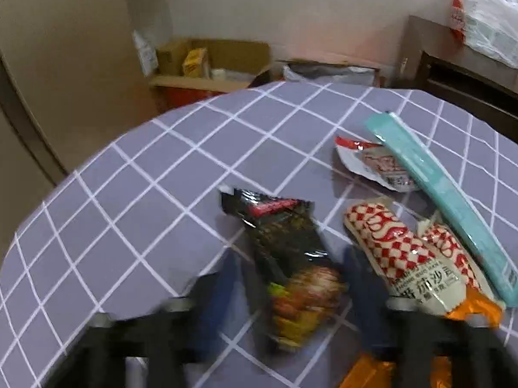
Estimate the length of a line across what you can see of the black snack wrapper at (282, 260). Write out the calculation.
Actual span ≈ 3.1 cm
Endpoints: (257, 270), (323, 245)
Apparent span = √((323 − 257)² + (270 − 245)²) = 71 px
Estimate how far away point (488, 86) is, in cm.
45.3
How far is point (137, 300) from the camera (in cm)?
11.1
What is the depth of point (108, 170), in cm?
16.1
